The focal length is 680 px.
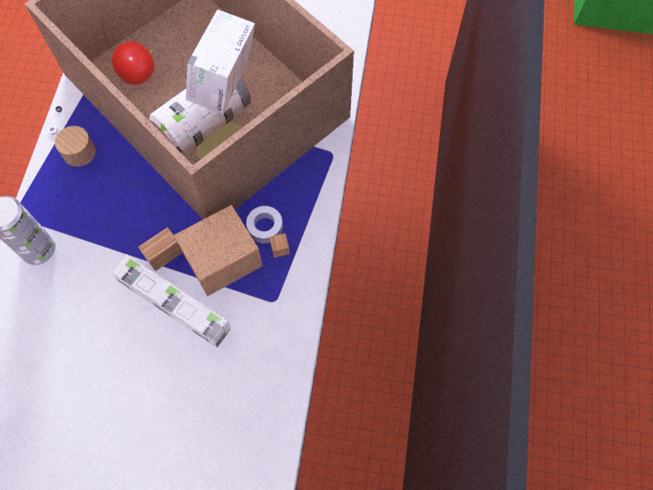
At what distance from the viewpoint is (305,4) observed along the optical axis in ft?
4.07

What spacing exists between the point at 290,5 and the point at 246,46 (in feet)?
0.29

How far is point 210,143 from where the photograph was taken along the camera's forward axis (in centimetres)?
111.3

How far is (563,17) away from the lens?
2334 millimetres

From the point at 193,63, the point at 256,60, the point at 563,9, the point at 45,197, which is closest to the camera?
the point at 193,63

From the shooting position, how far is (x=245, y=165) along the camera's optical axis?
39.09 inches

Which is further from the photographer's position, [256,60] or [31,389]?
[256,60]

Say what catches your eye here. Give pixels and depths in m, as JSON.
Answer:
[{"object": "can", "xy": [24, 233], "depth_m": 0.948}, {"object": "box", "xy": [219, 61], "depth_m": 0.972}, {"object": "block", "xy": [161, 249], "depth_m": 1.000}]

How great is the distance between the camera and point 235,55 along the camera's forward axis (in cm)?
98.5

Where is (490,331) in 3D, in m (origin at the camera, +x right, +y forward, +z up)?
(0.215, 0.894, -0.113)

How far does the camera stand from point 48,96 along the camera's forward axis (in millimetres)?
2203

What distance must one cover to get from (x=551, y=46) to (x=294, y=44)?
4.844ft

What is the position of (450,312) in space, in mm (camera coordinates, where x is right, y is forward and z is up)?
(238, 1310, -130)

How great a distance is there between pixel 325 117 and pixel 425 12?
1.45 m

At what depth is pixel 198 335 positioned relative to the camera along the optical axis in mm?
991

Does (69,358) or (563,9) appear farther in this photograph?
(563,9)

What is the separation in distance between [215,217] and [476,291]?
0.41m

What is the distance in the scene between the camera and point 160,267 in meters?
1.03
